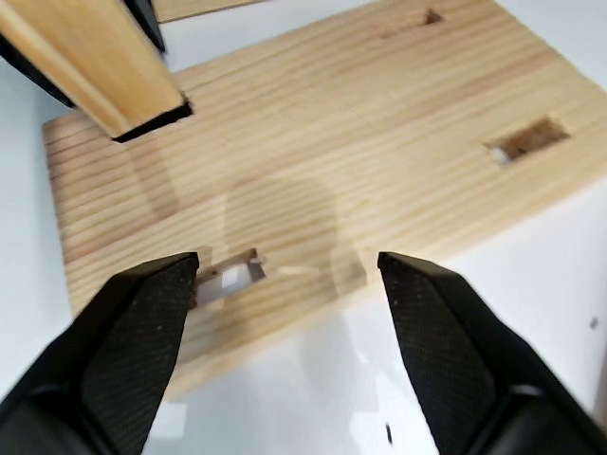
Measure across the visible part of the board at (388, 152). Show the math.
Physical size ≈ 24.7 cm
Edge pixels: (67, 275), (584, 77)
Size in the image = √((584 − 67)² + (275 − 77)²) = 554 px
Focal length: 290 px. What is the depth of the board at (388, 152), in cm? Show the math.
Distance from the camera = focal length × physical size / size in the image = 290 × 24.7 / 554 = 12.9 cm
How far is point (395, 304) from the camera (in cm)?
9.3
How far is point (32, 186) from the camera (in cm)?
15.2
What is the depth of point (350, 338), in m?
0.116
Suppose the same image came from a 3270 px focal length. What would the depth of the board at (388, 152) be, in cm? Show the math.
Distance from the camera = focal length × physical size / size in the image = 3270 × 24.7 / 554 = 145.8 cm
